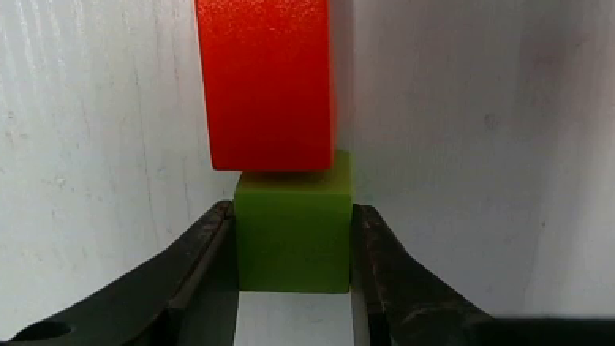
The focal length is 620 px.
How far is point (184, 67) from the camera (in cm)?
14.6
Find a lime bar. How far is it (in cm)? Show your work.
Location: (293, 215)
Edges: (236, 221), (350, 221)
Size in the image = 350 - 236 = 114 px
Actual size ≈ 2.5 cm
Distance = focal length × actual size / size in the image = 620 × 2.5 / 114 = 13.6 cm
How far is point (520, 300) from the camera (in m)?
0.164
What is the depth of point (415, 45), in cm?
14.0
